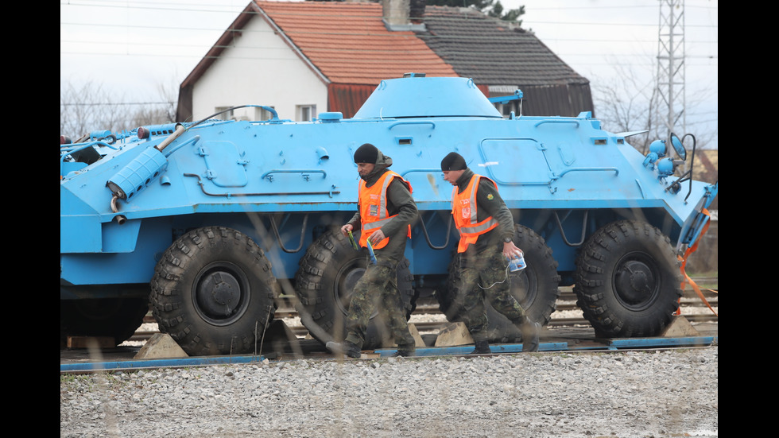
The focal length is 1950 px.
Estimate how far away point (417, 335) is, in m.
19.734
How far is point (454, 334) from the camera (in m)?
19.578
